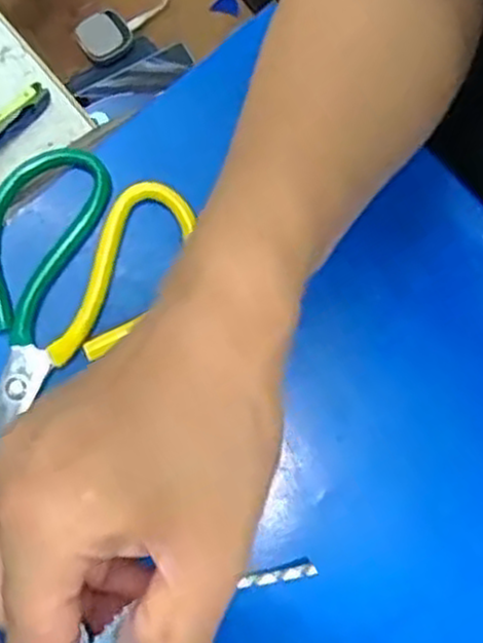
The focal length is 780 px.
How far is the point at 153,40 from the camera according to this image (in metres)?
0.86

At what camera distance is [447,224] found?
42.1cm

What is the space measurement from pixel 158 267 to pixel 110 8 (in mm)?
579

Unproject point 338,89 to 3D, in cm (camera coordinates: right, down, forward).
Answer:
(3.7, -8.9, 29.2)

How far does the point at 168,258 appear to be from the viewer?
402 millimetres

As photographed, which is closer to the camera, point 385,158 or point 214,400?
point 214,400

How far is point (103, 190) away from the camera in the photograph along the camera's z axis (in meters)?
0.40

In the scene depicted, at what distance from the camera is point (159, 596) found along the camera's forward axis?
0.24 metres

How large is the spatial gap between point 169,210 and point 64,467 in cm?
20.4

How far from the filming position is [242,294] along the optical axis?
0.25 meters

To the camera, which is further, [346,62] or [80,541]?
[346,62]

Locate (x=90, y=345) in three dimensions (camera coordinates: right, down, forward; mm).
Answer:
(-76, 11, 394)

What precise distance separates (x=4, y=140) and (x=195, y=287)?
0.767ft

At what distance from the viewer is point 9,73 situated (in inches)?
17.23

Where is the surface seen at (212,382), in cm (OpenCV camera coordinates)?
(-0.9, 1.7, 23.2)

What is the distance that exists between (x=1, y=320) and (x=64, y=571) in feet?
0.61

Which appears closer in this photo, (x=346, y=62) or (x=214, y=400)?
(x=214, y=400)

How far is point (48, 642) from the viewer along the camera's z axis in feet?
0.78

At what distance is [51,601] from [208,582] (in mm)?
45

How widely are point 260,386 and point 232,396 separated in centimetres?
1.0

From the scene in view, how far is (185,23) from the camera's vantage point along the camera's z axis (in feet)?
2.87
